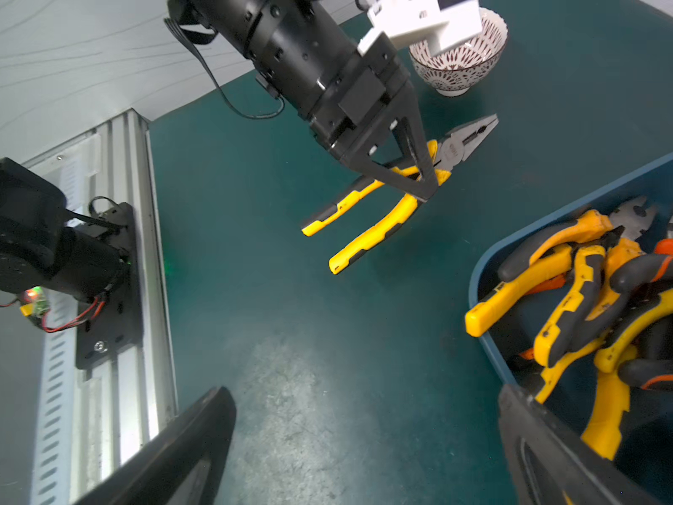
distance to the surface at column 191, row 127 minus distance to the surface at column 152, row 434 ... 20.0 centimetres.
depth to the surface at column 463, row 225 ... 29.8 centimetres.
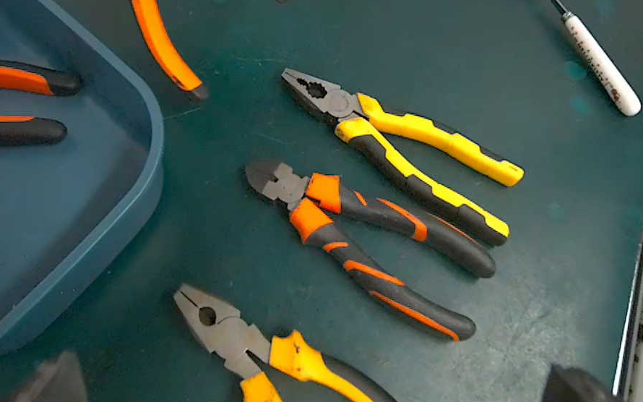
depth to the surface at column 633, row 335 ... 31.8 centimetres.
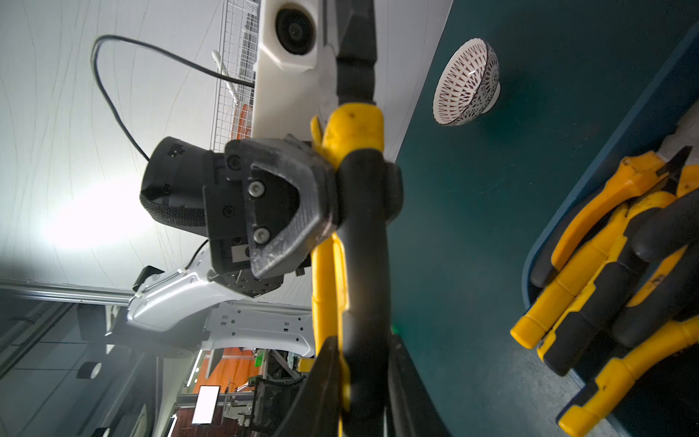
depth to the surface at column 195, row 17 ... 46.8 centimetres.
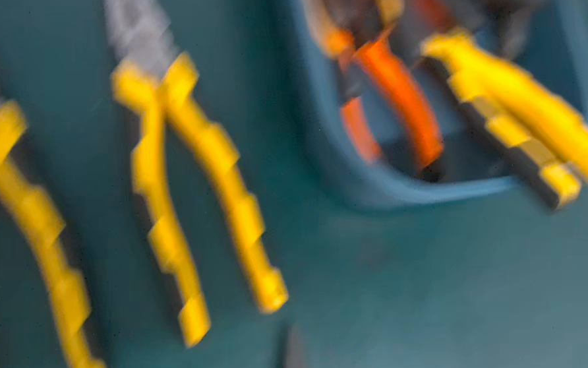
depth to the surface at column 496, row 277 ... 25.7 centimetres.
